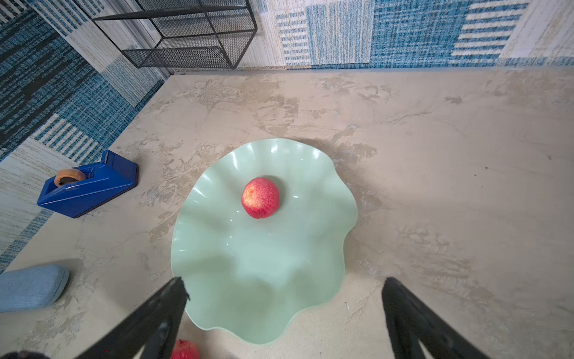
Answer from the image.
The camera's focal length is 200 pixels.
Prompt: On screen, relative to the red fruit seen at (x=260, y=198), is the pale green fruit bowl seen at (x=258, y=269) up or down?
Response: down

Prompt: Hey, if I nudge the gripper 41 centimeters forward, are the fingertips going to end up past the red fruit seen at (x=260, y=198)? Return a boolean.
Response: true

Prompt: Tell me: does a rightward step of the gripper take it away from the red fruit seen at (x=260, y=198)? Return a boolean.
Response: true

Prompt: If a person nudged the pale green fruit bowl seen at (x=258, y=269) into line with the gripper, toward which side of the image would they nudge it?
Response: right

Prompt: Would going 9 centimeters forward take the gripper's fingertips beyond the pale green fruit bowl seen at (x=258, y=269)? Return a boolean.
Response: false

